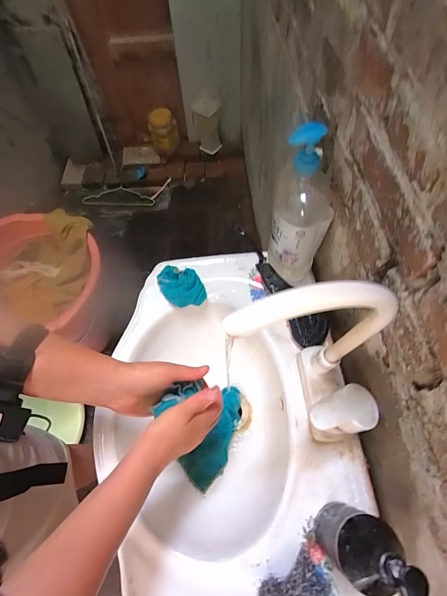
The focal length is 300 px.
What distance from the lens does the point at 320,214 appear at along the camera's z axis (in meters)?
0.460

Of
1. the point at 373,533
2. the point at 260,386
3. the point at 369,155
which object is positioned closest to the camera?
the point at 373,533

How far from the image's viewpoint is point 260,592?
367mm

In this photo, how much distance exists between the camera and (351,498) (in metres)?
0.423

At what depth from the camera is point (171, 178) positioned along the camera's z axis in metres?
1.800

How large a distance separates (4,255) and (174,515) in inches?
41.61

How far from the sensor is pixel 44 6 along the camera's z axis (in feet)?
4.566

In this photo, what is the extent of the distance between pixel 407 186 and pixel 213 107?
65.17 inches

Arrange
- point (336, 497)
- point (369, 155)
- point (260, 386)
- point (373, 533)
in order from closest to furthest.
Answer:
point (373, 533), point (369, 155), point (336, 497), point (260, 386)

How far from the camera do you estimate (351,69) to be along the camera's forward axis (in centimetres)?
41.2

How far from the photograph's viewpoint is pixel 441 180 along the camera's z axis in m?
0.255

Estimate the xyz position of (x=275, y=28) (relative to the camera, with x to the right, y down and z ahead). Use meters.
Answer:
(0.138, -0.718, 0.790)

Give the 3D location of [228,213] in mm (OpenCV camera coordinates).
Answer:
(29, -458, 1610)

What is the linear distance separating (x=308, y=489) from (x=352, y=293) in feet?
1.142

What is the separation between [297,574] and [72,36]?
2.146 metres

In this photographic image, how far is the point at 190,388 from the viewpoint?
1.275ft

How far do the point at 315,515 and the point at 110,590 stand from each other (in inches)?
35.56

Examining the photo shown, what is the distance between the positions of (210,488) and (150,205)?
61.49 inches

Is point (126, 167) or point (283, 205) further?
point (126, 167)

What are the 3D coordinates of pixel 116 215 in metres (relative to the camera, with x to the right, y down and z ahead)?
(-0.623, -0.478, 1.723)

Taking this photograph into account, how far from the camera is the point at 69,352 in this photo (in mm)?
319

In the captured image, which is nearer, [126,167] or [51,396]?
[51,396]

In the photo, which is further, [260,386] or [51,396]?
[260,386]
